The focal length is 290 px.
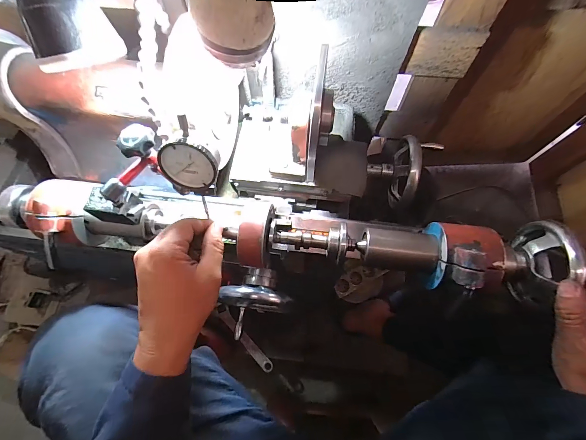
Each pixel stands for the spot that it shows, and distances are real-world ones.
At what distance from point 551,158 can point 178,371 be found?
141.4cm

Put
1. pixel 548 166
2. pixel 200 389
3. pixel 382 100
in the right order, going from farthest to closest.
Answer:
pixel 548 166, pixel 382 100, pixel 200 389

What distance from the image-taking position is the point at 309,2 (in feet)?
1.719

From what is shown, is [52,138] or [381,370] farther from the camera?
[381,370]

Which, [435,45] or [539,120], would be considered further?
[539,120]

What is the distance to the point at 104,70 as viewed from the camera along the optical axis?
38.4cm

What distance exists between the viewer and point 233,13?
0.792 feet

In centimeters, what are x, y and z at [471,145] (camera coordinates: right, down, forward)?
(70.0, -28.9, 111.6)

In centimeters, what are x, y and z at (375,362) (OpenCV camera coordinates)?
(22.8, 39.6, 79.2)

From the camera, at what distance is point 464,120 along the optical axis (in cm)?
100.1

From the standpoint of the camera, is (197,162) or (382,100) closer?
(197,162)

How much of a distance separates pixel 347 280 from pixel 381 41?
1.985ft

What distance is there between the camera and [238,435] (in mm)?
369

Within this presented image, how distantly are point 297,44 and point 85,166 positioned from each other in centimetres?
48.3

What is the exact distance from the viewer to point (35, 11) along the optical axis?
10.33 inches

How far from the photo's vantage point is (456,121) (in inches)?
39.36

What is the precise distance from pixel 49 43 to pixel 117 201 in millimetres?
161

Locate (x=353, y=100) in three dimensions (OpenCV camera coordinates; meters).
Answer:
(0.149, -0.295, 0.705)

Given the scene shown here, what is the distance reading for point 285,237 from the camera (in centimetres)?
35.4

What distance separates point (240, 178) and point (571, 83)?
3.324 feet

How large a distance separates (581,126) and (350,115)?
2.948 ft

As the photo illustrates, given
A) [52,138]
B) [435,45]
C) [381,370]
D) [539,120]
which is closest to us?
[52,138]

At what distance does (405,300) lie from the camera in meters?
0.642
